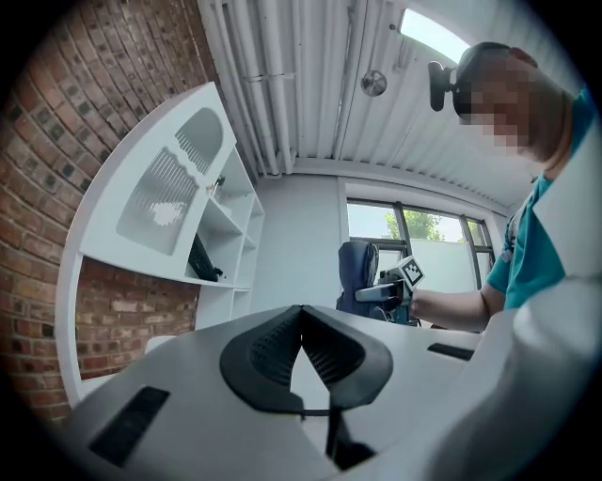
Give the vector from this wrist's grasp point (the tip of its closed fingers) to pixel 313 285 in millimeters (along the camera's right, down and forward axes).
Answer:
(143, 394, 1205)

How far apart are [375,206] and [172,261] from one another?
2339mm

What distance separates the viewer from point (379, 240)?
5.659 feet

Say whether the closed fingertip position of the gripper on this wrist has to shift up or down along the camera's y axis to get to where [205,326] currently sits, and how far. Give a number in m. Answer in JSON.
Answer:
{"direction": "down", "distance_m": 0.459}

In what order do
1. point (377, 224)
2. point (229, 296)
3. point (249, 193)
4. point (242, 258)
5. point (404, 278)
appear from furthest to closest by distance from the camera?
point (377, 224) → point (242, 258) → point (249, 193) → point (229, 296) → point (404, 278)

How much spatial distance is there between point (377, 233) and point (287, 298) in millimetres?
1487

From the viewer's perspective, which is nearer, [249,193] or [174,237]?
[174,237]

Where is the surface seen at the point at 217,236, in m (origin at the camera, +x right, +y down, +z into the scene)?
(-0.504, -0.014, 0.828)

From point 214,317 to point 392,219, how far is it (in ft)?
7.852

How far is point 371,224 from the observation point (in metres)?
1.897

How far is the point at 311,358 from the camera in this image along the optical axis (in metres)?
0.087

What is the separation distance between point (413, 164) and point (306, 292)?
2.247m

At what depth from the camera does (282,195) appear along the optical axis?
1.694 m

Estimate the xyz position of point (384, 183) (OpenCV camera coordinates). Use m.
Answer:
(1.199, -0.763, 1.727)

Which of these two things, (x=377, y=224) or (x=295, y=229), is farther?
(x=377, y=224)

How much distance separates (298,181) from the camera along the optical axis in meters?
1.773

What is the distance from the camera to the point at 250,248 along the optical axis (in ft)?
3.607

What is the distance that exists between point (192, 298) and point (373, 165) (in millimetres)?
2412

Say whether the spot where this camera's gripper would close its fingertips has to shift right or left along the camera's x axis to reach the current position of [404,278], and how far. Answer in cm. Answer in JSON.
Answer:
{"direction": "right", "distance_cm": 22.7}

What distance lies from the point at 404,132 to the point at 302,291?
208.1 cm

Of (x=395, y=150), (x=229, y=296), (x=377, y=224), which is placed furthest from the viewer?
(x=377, y=224)

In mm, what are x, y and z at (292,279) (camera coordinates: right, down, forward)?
(-56, 397, 1336)

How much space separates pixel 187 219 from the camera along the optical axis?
0.373m

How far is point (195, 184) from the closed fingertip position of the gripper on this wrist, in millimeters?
499

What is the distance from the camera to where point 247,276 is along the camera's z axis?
1.022m

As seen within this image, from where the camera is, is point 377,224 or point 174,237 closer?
point 174,237

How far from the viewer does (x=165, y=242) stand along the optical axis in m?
0.302
